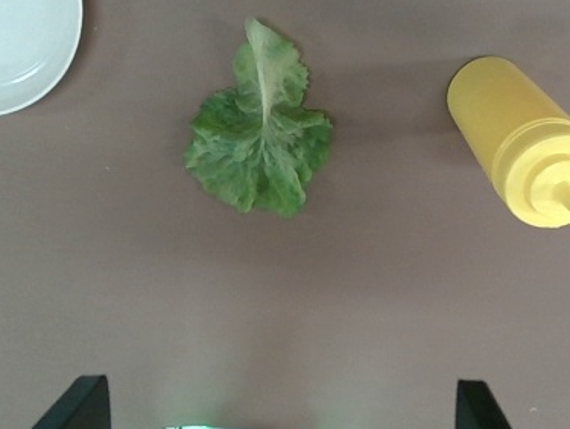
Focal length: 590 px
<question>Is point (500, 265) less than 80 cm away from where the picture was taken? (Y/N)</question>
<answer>Y</answer>
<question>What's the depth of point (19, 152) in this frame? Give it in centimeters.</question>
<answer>52.3</answer>
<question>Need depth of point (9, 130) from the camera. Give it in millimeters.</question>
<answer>513</answer>
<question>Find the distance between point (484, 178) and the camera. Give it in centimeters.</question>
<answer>51.7</answer>
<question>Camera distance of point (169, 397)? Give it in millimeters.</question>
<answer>667</answer>
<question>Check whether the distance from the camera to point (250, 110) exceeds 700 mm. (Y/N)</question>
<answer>N</answer>
